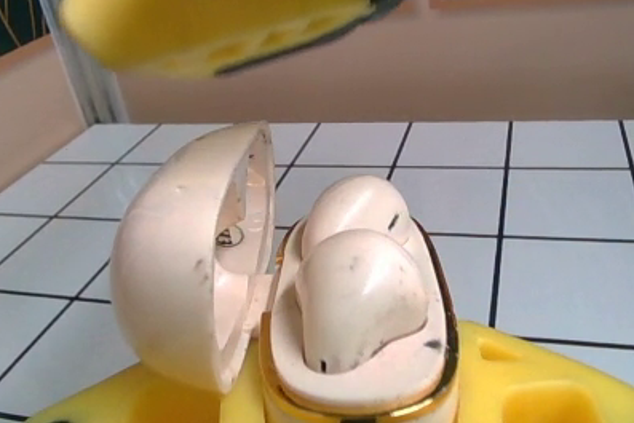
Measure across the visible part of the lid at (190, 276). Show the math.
Real span ≈ 2.9 cm
Edges: (186, 384), (196, 141)
Span in the image = sqrt((196 - 186)^2 + (384 - 141)^2) = 243 px
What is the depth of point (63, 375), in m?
0.394
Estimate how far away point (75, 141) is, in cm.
74.0
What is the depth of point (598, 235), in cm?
44.3
